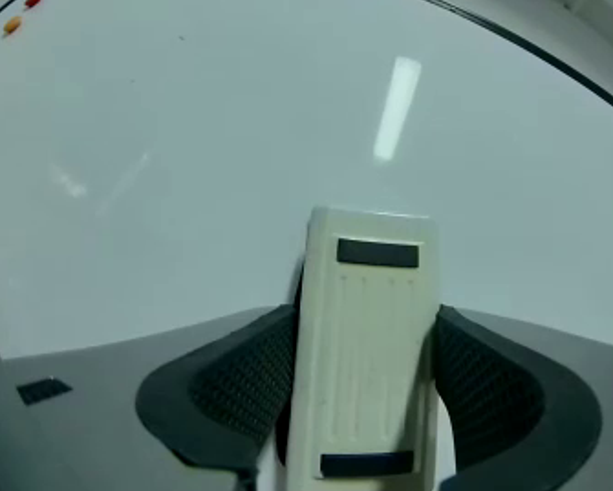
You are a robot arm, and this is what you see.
Operator: Which object lies further away from the lens, the cream eraser near column 361, row 354 or pixel column 553, row 196?
Robot: Pixel column 553, row 196.
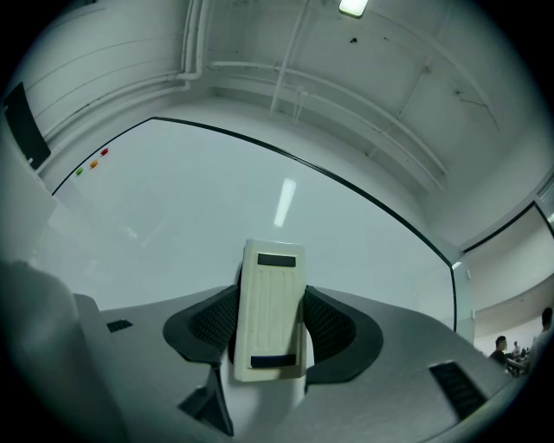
Operator: Which object lies further away from the lens, pixel column 333, row 154 or the eraser near column 269, row 303?
Robot: Pixel column 333, row 154.
